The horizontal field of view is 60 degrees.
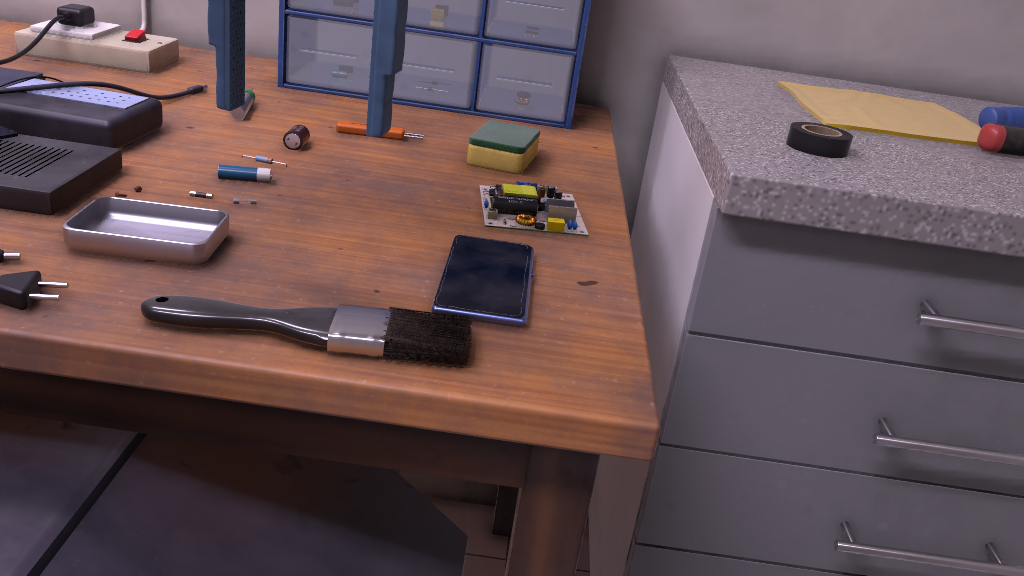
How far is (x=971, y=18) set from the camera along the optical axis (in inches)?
50.31

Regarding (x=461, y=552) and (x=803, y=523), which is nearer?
(x=461, y=552)

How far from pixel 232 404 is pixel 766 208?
48.5 centimetres

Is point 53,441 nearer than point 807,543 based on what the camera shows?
Yes

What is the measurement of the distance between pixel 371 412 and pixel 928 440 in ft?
2.083

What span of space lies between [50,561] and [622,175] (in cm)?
101.8

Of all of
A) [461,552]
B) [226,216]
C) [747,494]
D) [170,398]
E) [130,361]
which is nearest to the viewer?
[130,361]

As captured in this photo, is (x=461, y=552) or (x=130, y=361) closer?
(x=130, y=361)

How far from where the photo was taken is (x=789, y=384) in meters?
0.913

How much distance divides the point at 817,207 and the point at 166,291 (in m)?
0.551

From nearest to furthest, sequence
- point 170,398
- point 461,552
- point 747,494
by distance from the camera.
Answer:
point 170,398 < point 461,552 < point 747,494

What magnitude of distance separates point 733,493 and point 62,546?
66.2cm

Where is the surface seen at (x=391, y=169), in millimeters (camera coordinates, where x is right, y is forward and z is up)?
(-129, 960, 127)

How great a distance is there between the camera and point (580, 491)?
2.084 ft

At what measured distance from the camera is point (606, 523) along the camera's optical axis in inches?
49.20

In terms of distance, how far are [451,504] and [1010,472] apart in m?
0.998

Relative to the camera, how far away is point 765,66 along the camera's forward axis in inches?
52.09

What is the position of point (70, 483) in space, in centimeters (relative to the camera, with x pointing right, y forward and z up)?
(-30.9, 62.7, -13.7)

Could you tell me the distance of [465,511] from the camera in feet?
5.468

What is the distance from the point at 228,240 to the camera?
0.741 metres

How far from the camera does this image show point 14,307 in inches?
23.45

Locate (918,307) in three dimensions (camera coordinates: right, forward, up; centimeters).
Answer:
(39.4, 86.9, -1.9)

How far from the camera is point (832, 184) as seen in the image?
80.2 cm
